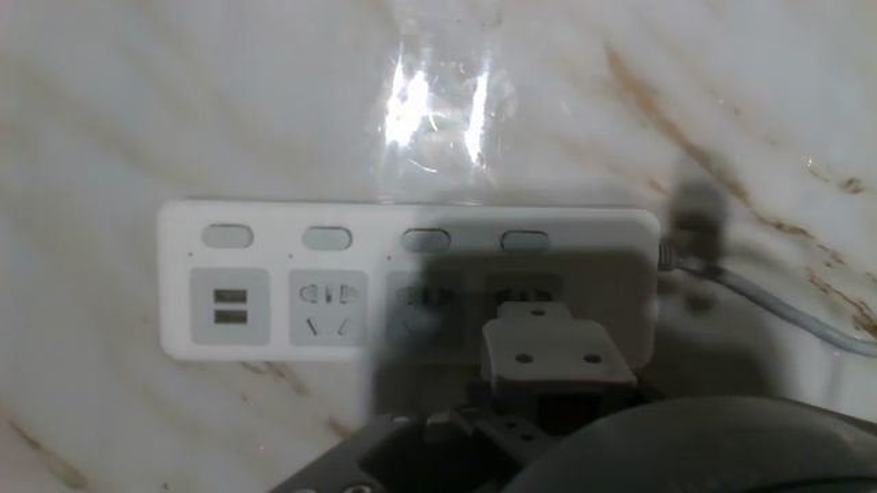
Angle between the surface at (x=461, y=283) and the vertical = 88°
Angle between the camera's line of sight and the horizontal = 84°
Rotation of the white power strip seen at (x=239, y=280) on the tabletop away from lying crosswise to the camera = 1°
